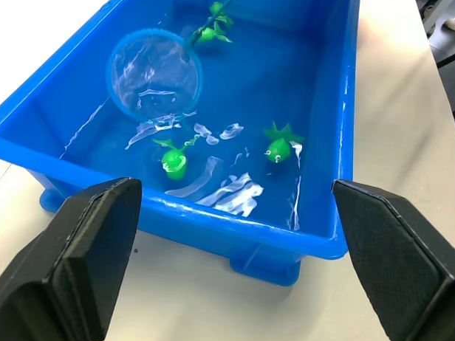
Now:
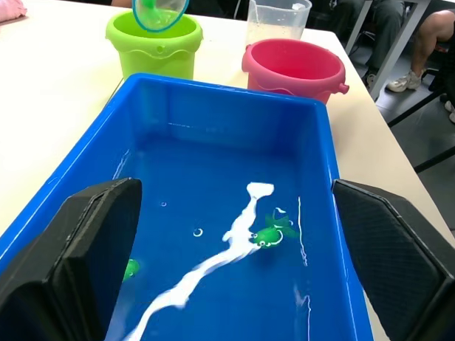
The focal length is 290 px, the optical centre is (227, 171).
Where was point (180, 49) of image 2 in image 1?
out of view
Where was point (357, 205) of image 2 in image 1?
on the gripper
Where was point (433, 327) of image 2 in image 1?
on the gripper
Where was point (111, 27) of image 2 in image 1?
out of view
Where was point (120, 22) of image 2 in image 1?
out of view
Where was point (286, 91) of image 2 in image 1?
out of view
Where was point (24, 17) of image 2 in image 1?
out of view
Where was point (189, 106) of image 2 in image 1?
out of view
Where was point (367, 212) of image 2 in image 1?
on the gripper
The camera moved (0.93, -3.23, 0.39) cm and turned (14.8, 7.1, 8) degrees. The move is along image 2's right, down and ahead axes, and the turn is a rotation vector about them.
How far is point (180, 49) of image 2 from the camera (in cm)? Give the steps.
Same point in image 1: out of view, so can't triangulate
Depth ≈ 31.6 cm
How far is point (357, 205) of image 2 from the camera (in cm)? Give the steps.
Same point in image 1: it moves with the camera, so can't triangulate
Depth ≈ 8.4 cm
